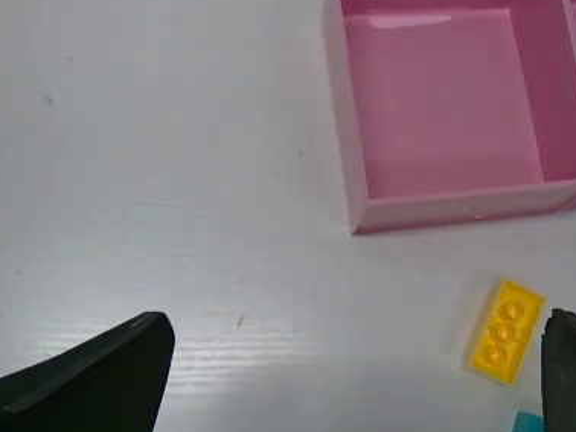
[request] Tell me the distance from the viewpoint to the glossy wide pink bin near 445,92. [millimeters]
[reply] 433 millimeters.
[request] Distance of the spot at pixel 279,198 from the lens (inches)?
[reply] 16 inches.
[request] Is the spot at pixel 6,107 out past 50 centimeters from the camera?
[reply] No.
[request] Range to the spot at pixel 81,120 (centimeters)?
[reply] 42 centimeters.
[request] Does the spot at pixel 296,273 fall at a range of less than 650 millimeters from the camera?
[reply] Yes.
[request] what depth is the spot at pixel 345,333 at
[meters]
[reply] 0.39 meters.
